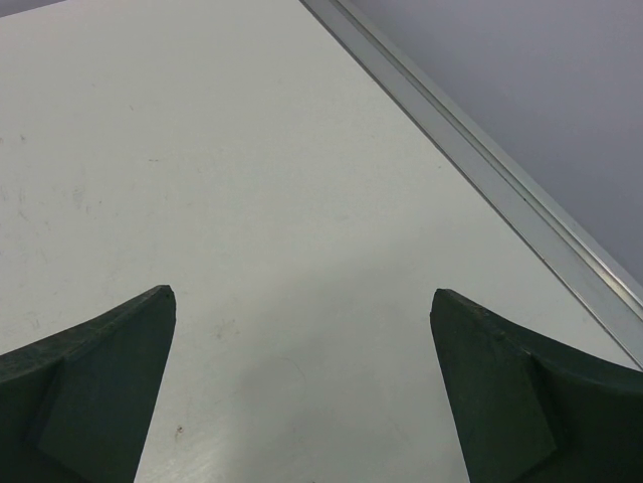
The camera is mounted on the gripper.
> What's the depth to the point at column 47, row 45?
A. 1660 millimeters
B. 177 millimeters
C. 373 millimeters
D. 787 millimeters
C.
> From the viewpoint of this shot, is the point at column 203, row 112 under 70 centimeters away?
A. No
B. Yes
B.
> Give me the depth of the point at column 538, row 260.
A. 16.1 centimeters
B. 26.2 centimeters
B.
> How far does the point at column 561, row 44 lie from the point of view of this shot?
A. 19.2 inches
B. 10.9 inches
B.
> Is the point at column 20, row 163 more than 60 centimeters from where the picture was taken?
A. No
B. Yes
A.
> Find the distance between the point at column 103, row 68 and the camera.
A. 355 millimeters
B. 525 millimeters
A.
